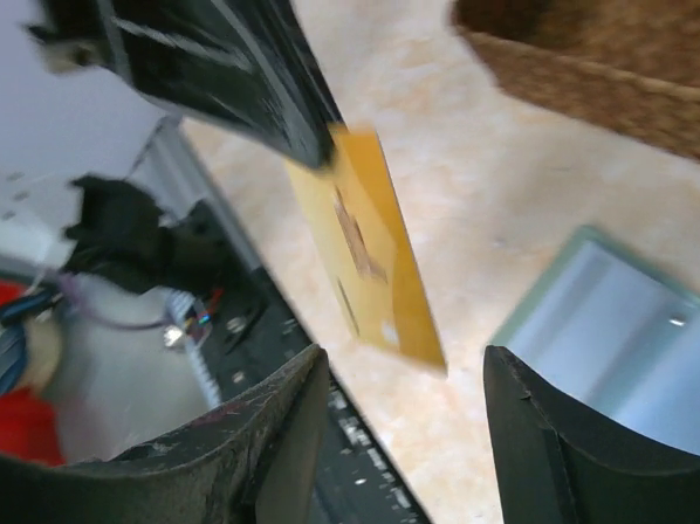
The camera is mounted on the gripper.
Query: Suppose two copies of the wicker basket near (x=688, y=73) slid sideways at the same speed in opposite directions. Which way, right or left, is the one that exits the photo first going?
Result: right
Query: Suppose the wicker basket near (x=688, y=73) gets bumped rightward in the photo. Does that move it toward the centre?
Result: no
